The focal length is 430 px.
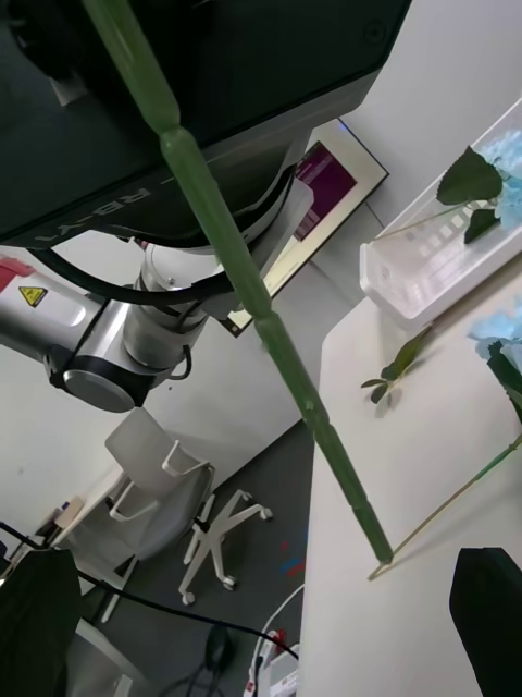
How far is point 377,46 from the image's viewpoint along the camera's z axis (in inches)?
3.26

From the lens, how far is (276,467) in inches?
106.96

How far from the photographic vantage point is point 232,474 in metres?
3.236

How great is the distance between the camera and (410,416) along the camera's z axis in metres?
0.522

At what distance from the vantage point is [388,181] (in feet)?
7.119

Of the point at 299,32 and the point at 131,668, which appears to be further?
the point at 131,668

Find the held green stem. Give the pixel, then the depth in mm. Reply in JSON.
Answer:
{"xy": [233, 266], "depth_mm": 73}

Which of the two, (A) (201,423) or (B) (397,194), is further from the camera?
(A) (201,423)

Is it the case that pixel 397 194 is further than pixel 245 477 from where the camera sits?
No

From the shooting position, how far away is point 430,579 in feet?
1.106

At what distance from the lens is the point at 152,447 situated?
8.000 ft

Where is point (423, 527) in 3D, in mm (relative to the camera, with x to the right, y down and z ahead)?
(150, 159, 380)

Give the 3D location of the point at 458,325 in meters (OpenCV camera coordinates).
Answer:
(0.276, -0.034, 0.580)

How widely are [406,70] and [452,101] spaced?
262mm

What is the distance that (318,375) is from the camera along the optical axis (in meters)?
2.661

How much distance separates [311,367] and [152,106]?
2.617 metres

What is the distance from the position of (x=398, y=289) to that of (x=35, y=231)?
701 mm

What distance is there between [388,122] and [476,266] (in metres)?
1.832
